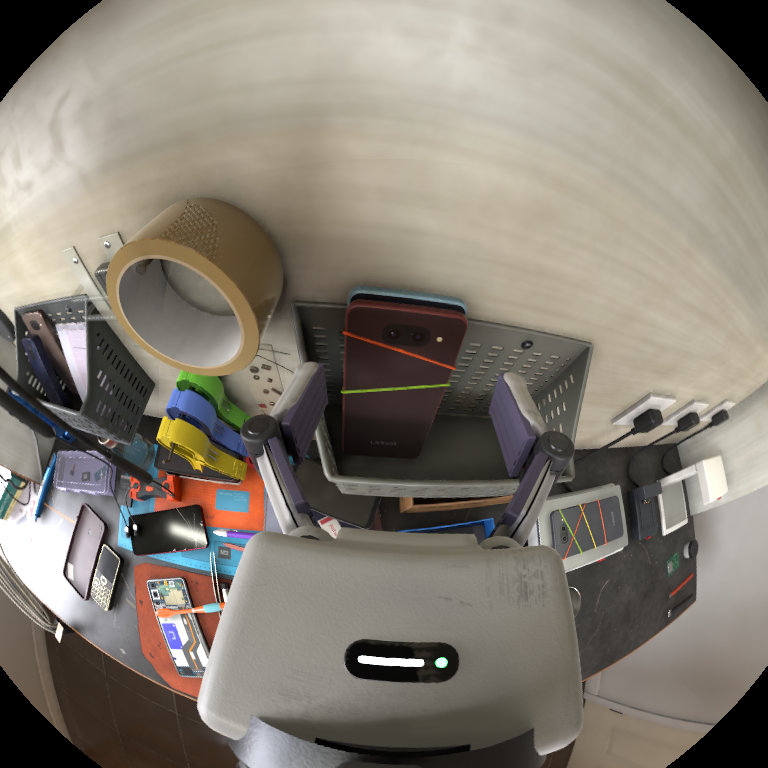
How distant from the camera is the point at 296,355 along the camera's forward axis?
0.748 ft

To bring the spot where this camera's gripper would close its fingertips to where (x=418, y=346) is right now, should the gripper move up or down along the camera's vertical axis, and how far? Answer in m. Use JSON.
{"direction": "up", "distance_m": 0.028}

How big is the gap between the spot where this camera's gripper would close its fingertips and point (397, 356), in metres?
0.052

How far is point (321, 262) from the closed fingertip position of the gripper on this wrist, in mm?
89

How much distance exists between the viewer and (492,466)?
0.279 m

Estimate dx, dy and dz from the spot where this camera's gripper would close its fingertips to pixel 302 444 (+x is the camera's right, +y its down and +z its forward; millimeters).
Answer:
(-46, 20, -24)

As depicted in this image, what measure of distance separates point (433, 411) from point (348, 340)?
0.090 m

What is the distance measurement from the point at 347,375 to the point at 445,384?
2.70 inches

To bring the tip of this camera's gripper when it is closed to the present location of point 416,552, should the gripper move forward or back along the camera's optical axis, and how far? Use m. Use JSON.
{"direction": "back", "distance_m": 0.085}

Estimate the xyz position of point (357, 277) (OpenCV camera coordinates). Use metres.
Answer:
(-0.016, -0.062, 0.160)

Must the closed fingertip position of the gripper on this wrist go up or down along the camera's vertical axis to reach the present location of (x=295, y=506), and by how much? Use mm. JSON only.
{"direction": "down", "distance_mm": 30}

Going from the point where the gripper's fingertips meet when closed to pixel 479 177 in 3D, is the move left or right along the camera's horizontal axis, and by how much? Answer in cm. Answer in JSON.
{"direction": "right", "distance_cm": 3.1}

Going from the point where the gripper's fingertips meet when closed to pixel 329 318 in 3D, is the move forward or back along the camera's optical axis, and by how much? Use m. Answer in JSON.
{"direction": "forward", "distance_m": 0.052}

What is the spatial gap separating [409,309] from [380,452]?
0.149m

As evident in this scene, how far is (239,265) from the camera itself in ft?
0.353

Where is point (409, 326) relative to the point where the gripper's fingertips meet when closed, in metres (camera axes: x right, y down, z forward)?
(0.003, -0.039, 0.031)

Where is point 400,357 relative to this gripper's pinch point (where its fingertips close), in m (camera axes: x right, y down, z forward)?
(-0.002, -0.022, 0.048)

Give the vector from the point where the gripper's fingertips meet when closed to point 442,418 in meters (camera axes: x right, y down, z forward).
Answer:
(0.050, 0.032, 0.166)

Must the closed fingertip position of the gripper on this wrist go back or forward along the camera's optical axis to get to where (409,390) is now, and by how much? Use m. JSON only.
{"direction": "forward", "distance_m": 0.069}

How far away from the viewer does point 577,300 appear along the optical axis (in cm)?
15.9
